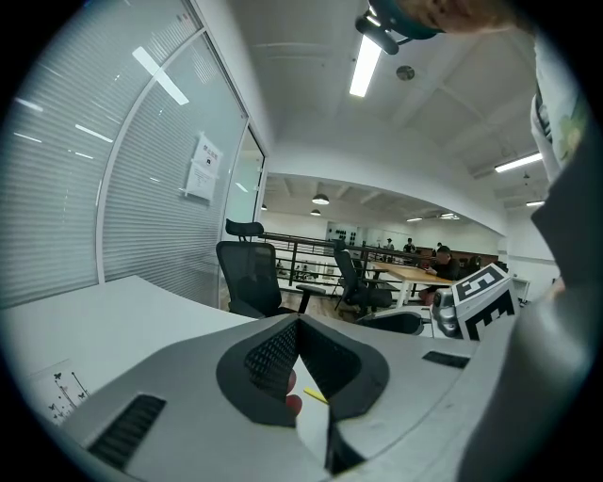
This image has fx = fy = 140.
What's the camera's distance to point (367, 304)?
about 1.586 metres
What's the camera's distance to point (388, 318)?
about 0.179 metres
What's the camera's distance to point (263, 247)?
about 1.217 metres
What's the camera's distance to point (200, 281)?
about 1.103 metres
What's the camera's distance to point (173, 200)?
about 0.725 metres
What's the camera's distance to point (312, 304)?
about 2.210 metres
